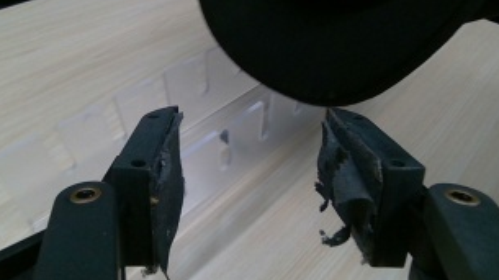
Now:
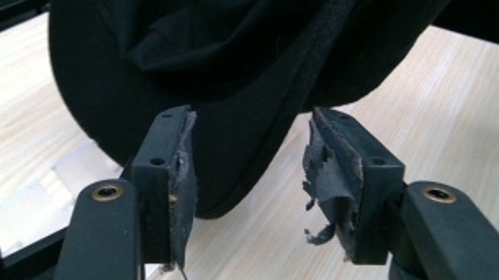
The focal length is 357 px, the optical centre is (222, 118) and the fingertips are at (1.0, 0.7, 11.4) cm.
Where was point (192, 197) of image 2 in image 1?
[344, 50]
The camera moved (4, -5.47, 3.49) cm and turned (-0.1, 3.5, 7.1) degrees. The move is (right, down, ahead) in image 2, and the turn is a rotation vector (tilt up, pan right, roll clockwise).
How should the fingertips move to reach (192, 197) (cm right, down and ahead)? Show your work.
In image 1: (344, 50)
Lens distortion: small
Without the rotation = (344, 50) rotated by (0.1, -3.5, -7.1) degrees = (311, 38)
Shift in y = 38 − 197 = -159 px
Pixels from centre = 38 − 118 = -80 px
Depth = (focal length × move down − pixels from centre × move ahead) / shift = (357 × (-5.47) − (-80) × 3.49) / (-159) = (-1952.79 − (-279.2)) / (-159) = -1673.59 / (-159) = 10.5 cm
Right of the camera = (x − centre x) × depth / focal length = (192 − 222) × 10.5 / 357 = -0.9 cm
Down from the camera = (y − centre y) × depth / focal length = (197 − 118) × 10.5 / 357 = 2.3 cm
Offset = (right, down, depth) − fingertips = (-0.9, 2.3, 10.5) − (1.0, 0.7, 11.4) = (-1.9, 1.6, -0.9) cm
Between the fingers? maybe
